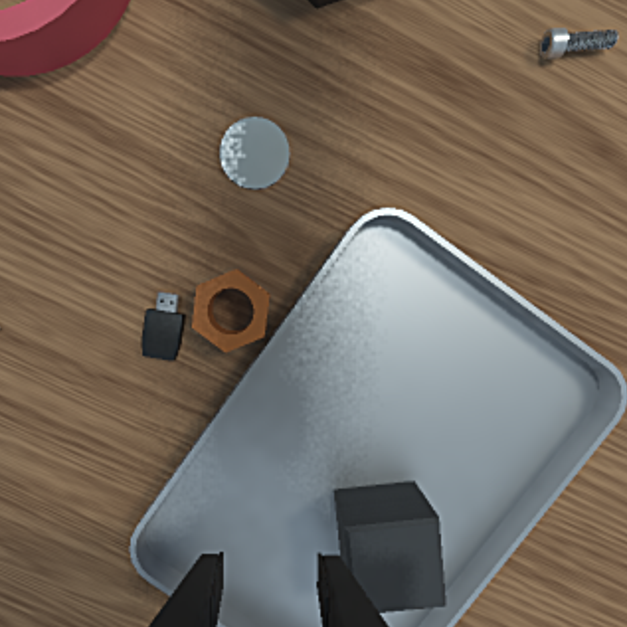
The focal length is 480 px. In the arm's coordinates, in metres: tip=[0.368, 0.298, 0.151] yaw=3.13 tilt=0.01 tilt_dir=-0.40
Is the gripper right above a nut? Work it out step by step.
Nut: pixel (204, 311)
Where the gripper would land: (273, 455)
Gap right in the picture ≈ -0.025 m
Gap up in the picture ≈ 0.056 m
Picture right, in the arm's axes = (cos(yaw), sin(yaw)) = (cos(3.13), sin(3.13)) = (-1.000, 0.012)
Picture up, in the arm's axes = (-sin(yaw), cos(yaw)) = (-0.012, -1.000)
Move = gap right * picture right + gap up * picture up = -0.025 * (-1.000, 0.012) + 0.056 * (-0.012, -1.000) = (0.024, -0.056) m
Goal = tip + move = (0.368, 0.298) + (0.024, -0.056) = (0.392, 0.242) m
Distance to move = sqrt(0.024^2 + (-0.056)^2) = 0.061 m
Lined up (within 0.02 m)? 0.061 >= 0.02, so no
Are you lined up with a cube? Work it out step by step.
Cube: pixel (392, 544)
Where the gripper would land: (273, 455)
Gap right in the picture ≈ 0.039 m
Gap up in the picture ≈ -0.018 m
Picture right, in the arm's axes = (cos(yaw), sin(yaw)) = (cos(3.13), sin(3.13)) = (-1.000, 0.012)
Picture up, in the arm's axes = (-sin(yaw), cos(yaw)) = (-0.012, -1.000)
Move = gap right * picture right + gap up * picture up = 0.039 * (-1.000, 0.012) + (-0.018) * (-0.012, -1.000) = (-0.039, 0.018) m
Goal = tip + move = (0.368, 0.298) + (-0.039, 0.018) = (0.329, 0.316) m
Distance to move = sqrt((-0.039)^2 + 0.018^2) = 0.043 m
Lined up (within 0.02 m)? 0.043 >= 0.02, so no
